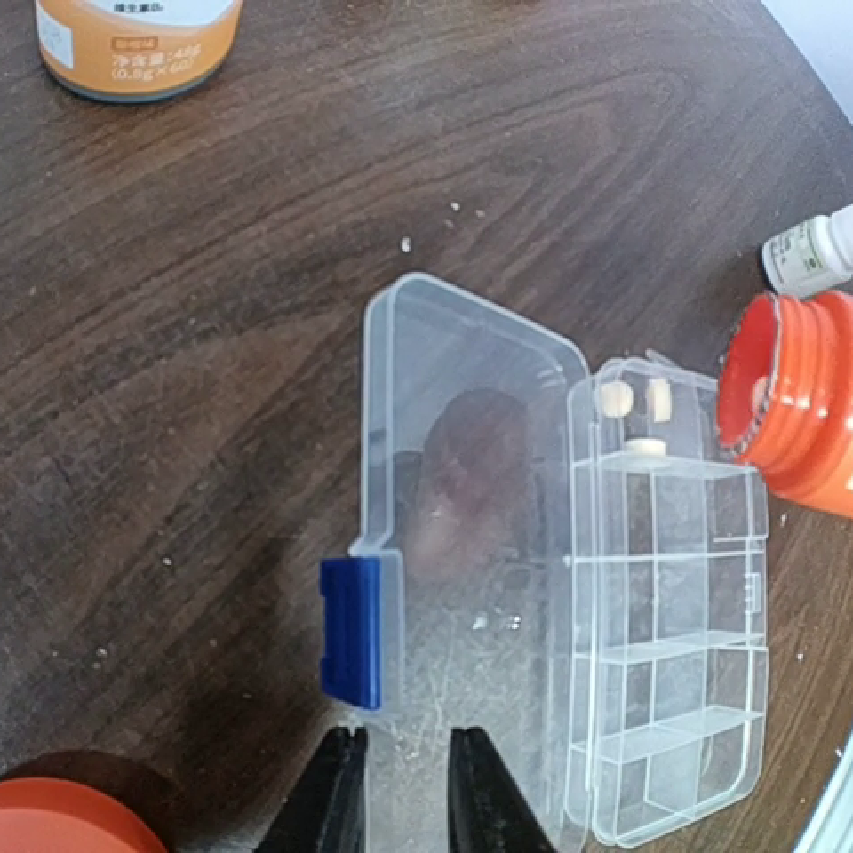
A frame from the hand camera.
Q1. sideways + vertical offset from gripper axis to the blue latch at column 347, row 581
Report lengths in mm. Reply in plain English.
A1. Centering the claw on the blue latch means moving it 10 millimeters left and 28 millimeters up.

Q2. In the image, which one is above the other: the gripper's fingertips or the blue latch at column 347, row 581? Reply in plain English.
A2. In the image, the blue latch at column 347, row 581 is above the gripper's fingertips.

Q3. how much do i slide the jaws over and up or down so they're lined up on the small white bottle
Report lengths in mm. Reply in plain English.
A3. To center the small white bottle on the tool axis, the gripper moves 162 millimeters right and 76 millimeters up.

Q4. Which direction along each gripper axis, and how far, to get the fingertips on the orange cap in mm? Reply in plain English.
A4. Seen from the gripper's frame, the fingertips reach the orange cap by moving 64 millimeters left, 4 millimeters down and 20 millimeters back.

